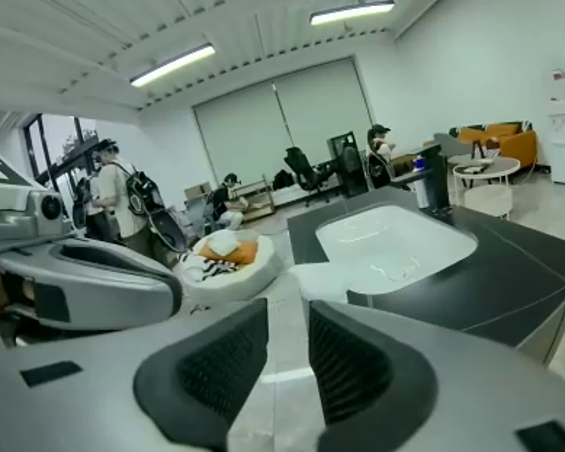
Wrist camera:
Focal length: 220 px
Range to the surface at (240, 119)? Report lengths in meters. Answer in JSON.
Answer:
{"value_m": 4.05}
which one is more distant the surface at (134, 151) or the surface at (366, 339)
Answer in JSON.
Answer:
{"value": "surface at (134, 151)"}
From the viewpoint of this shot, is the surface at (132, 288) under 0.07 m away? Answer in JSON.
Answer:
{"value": false}
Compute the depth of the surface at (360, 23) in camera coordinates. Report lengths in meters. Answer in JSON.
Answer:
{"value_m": 2.86}
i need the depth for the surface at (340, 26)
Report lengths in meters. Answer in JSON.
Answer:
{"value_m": 2.87}
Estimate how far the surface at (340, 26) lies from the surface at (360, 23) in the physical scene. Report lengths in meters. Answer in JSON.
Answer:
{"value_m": 0.42}
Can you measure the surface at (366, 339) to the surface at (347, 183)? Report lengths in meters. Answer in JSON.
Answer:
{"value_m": 3.68}
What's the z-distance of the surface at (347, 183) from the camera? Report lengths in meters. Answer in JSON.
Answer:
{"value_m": 3.52}
